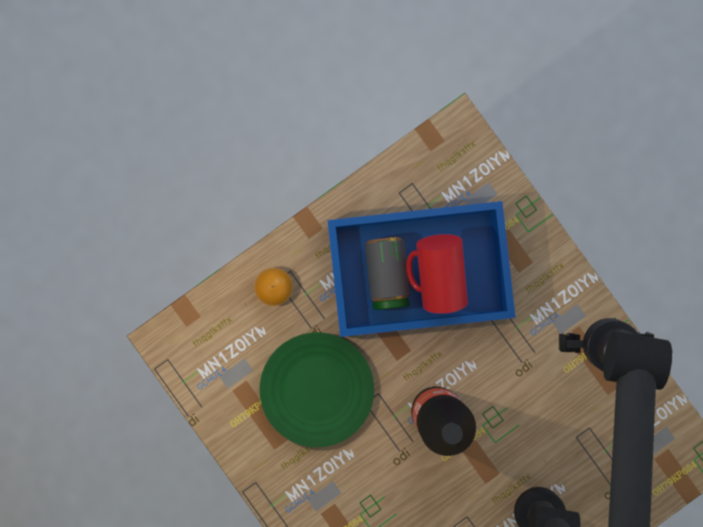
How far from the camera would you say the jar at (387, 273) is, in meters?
1.85
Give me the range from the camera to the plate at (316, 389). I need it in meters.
1.91
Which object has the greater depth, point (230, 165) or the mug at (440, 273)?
point (230, 165)
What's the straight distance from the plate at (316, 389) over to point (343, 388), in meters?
0.05
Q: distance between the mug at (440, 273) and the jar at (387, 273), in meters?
0.11
